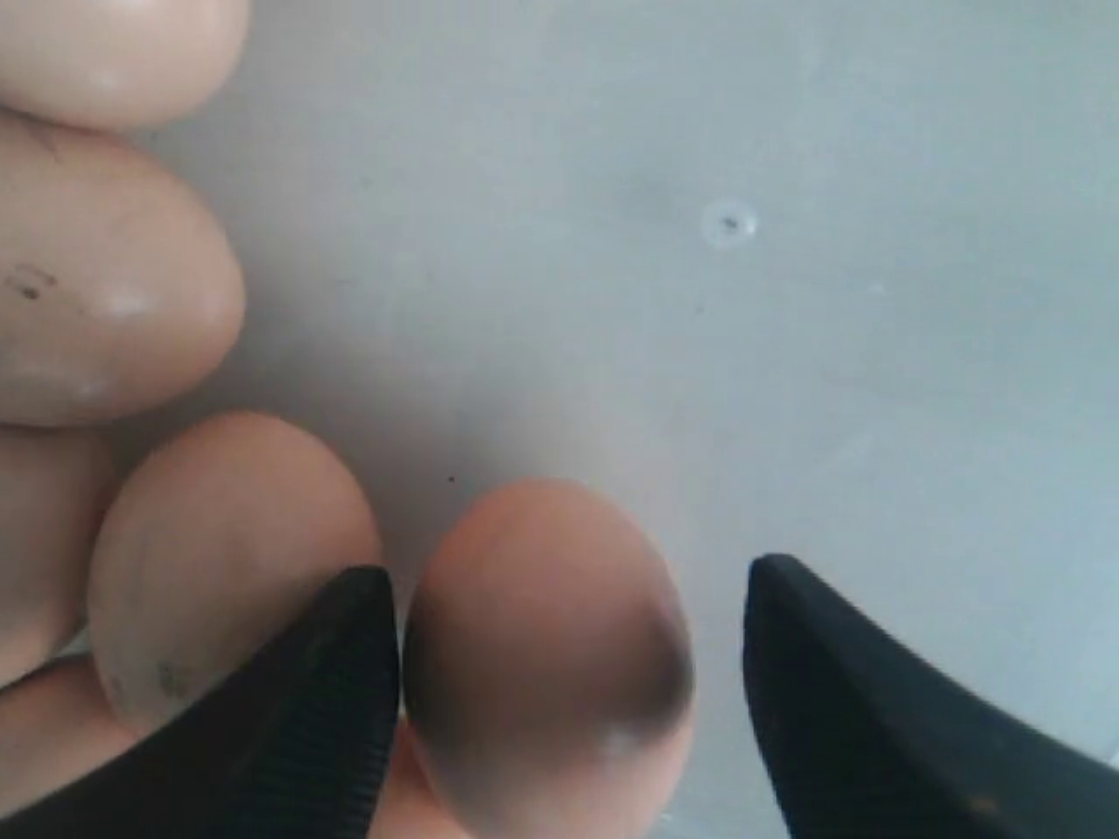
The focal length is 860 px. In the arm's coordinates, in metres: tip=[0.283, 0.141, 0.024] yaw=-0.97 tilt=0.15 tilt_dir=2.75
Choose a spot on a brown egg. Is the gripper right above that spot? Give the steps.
Brown egg: pixel (83, 62)
Spot straight below the gripper: (567, 626)
Gap right in the image: about -0.059 m
Gap up in the image: about 0.071 m
Image right, in the arm's axes = (cos(yaw), sin(yaw)) = (cos(-0.97), sin(-0.97)) = (0.565, -0.825)
Image up, in the arm's axes = (-sin(yaw), cos(yaw)) = (0.825, 0.565)
Move = gap right * image right + gap up * image up = -0.059 * (0.565, -0.825) + 0.071 * (0.825, 0.565) = (0.025, 0.089) m
Target = tip + move = (0.283, 0.141) + (0.025, 0.089) = (0.308, 0.230) m
Length of the move = sqrt(0.025^2 + 0.089^2) = 0.092 m
Lined up (within 0.02 m)? 0.092 >= 0.02, so no
